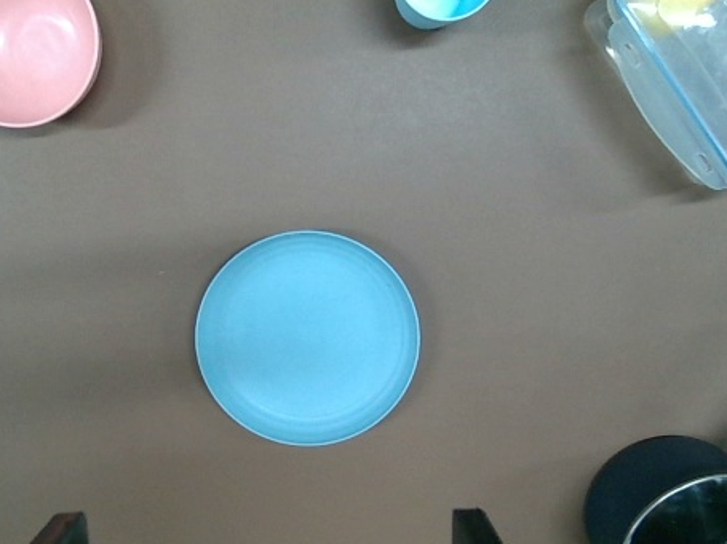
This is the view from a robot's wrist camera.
> Along the viewing direction, how far away is the surface at x=99, y=232?
1. 238.1 cm
2. 113.1 cm
3. 53.7 cm
3
> Guess how far the surface at x=528, y=303 is from the lens.
1. 26.3 cm
2. 57.4 cm
2
> What is the distance between the surface at x=91, y=493 and the surface at x=99, y=232, measured point to point?
1. 7.0 cm
2. 16.6 cm
3. 10.8 cm
4. 25.5 cm
4
> What distance is the surface at x=160, y=289 from the camera at?
1. 54.9 cm
2. 8.4 cm
3. 15.7 cm
4. 29.4 cm
1
> Measure how far the surface at x=528, y=303 and the surface at x=508, y=279 are from each other.
1. 5.0 cm
2. 1.6 cm
3. 2.9 cm
4. 0.9 cm
3
> Depth estimate for the surface at x=127, y=327, please.
1. 99.8 cm
2. 180.5 cm
3. 55.2 cm
3
> Using depth, how far is the surface at x=127, y=327 from the surface at x=160, y=289?
1. 28.4 cm
2. 15.8 cm
3. 4.8 cm
4. 8.7 cm
3
> i need the depth for the surface at x=186, y=445
1. 57.2 cm
2. 38.6 cm
1
